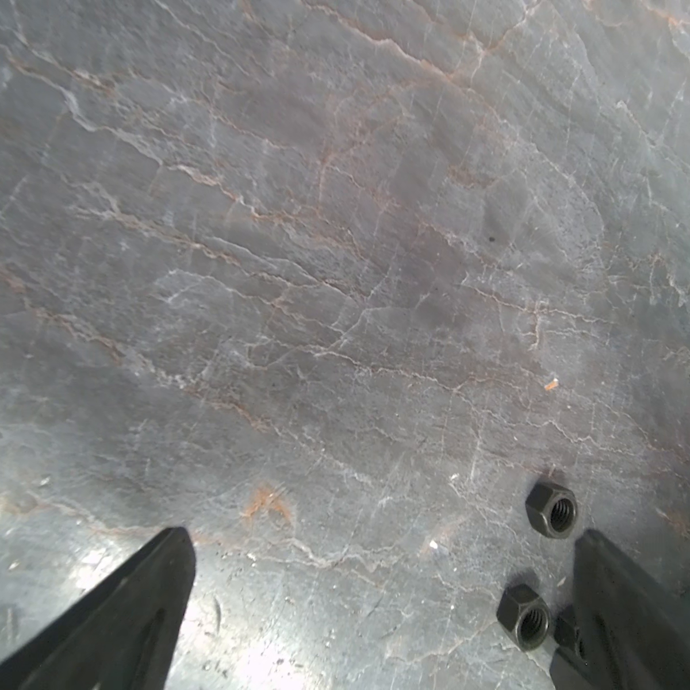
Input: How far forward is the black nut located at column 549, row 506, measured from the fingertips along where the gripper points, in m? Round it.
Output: 0.06 meters
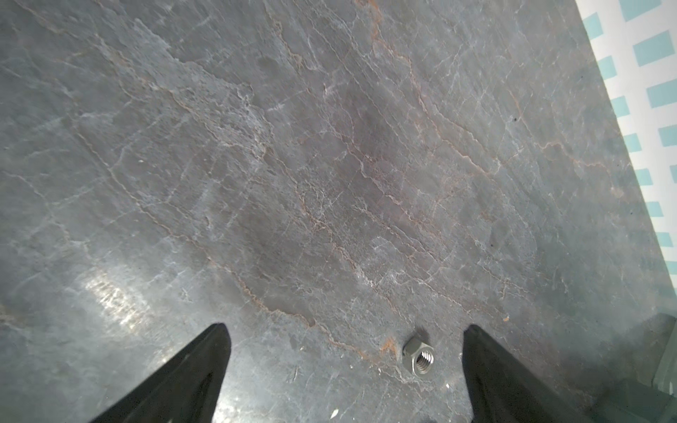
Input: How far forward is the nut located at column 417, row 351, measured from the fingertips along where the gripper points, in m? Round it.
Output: 0.06 meters
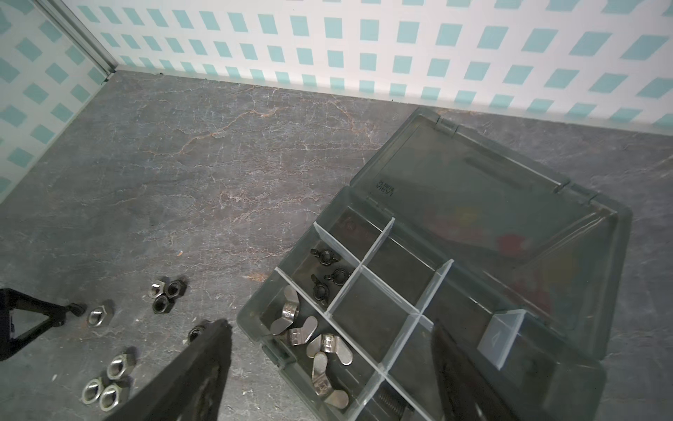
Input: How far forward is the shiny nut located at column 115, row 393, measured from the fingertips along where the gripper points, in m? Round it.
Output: 0.09 meters
